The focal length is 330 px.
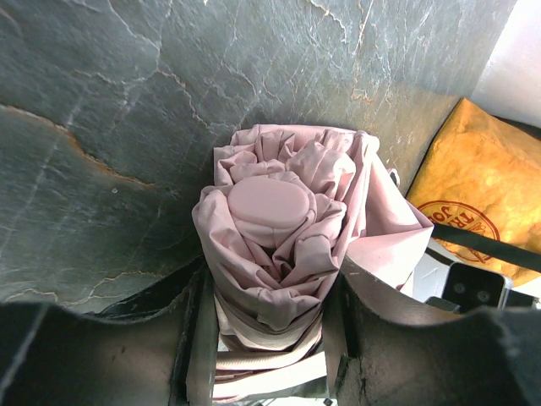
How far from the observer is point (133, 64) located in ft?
0.24

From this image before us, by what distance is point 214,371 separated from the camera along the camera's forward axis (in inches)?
4.60

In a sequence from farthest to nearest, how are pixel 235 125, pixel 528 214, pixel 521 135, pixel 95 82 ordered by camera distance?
pixel 521 135
pixel 528 214
pixel 235 125
pixel 95 82

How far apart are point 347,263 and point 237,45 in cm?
7.6

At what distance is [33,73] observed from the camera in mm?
60

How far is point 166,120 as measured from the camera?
0.296ft

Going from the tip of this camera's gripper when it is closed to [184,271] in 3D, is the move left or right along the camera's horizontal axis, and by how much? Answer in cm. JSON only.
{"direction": "left", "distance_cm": 2.6}

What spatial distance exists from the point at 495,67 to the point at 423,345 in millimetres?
723

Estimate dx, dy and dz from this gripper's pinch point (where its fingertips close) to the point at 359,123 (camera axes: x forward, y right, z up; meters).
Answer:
(0.067, 0.057, 0.072)

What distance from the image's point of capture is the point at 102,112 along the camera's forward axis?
7.5cm

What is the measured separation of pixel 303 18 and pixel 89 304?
11.8 cm

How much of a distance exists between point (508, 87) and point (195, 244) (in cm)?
71.4

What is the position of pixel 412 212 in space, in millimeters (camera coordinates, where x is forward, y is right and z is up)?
(150, 62, -4)

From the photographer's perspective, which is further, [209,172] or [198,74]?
[209,172]

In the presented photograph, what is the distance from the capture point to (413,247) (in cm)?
14.5

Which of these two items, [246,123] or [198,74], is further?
[246,123]

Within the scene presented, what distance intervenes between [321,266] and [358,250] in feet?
0.13

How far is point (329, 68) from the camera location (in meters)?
0.15

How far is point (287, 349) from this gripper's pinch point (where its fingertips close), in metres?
0.04

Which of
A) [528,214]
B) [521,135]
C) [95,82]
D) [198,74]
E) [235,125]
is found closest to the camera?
[95,82]

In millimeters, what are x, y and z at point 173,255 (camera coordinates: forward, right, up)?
(128, -39, -20)

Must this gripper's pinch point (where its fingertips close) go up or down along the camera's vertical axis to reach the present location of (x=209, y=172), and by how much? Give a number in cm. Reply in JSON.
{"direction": "up", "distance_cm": 3.1}

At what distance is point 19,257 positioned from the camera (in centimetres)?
7.7

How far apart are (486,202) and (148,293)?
24.26 inches

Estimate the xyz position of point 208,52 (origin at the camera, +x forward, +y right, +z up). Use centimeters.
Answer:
(8.9, -1.8, 4.1)

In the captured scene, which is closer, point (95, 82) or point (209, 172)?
point (95, 82)

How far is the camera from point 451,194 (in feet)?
1.93
